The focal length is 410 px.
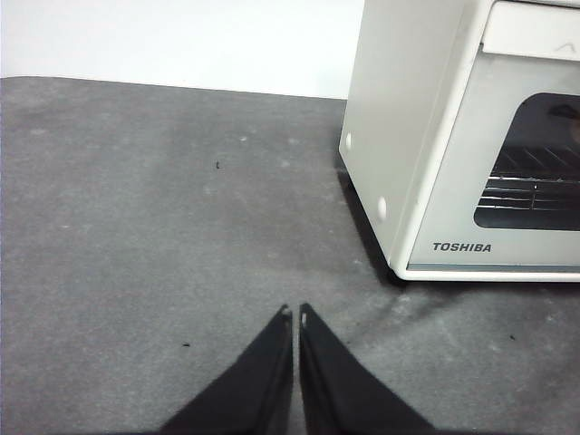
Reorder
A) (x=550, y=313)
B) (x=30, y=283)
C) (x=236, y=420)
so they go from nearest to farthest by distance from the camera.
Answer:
(x=236, y=420), (x=30, y=283), (x=550, y=313)

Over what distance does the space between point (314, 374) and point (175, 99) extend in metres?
0.62

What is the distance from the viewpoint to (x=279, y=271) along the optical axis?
31.8cm

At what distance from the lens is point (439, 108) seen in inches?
8.80

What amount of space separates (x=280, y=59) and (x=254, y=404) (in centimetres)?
67.4

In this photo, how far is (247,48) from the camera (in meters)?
0.67

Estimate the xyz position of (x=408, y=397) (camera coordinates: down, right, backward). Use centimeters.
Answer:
(10.3, 6.4, -23.7)

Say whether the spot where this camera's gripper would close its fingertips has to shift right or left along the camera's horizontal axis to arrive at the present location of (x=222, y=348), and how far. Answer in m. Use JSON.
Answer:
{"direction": "left", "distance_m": 0.046}

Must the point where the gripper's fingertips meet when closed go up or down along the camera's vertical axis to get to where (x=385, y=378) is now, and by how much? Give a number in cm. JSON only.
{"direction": "down", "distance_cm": 6.6}

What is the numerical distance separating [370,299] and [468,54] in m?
0.17

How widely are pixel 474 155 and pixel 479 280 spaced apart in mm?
102

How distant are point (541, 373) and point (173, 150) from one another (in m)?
0.41

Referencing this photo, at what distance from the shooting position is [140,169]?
0.43 meters

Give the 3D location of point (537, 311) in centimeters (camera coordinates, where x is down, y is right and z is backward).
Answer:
(7.0, 18.0, -30.9)

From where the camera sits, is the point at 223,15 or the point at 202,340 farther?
the point at 223,15

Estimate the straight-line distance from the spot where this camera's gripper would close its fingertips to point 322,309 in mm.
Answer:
170

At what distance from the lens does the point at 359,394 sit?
0.242 feet

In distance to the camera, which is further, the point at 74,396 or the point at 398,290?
the point at 398,290

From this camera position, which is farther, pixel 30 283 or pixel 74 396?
pixel 30 283

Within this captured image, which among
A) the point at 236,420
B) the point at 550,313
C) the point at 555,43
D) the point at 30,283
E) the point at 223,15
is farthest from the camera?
the point at 223,15

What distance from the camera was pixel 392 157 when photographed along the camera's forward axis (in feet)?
0.95

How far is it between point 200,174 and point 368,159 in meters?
0.19

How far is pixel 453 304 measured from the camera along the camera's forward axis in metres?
0.31

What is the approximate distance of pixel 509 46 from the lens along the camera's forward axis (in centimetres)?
20.1

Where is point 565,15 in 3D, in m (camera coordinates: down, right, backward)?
(-0.096, 0.127, -0.194)

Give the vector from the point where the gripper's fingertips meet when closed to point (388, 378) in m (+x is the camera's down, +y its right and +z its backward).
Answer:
(0.066, 0.054, -0.124)

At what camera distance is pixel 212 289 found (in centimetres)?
29.5
